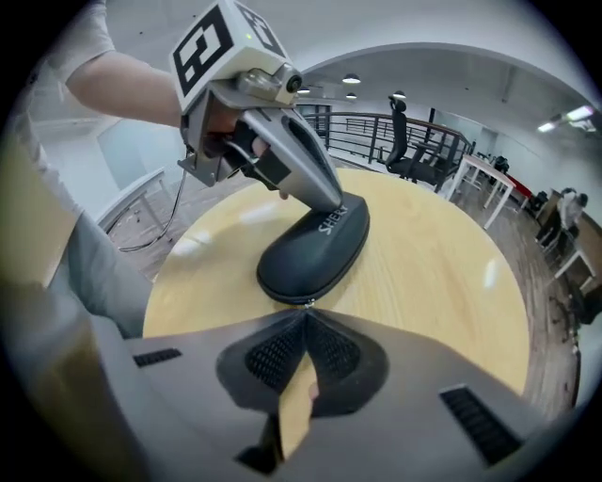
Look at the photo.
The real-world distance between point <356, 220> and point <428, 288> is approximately 0.124 meters.
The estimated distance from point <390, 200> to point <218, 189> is 2.574 meters.
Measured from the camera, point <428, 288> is 0.133 meters away.
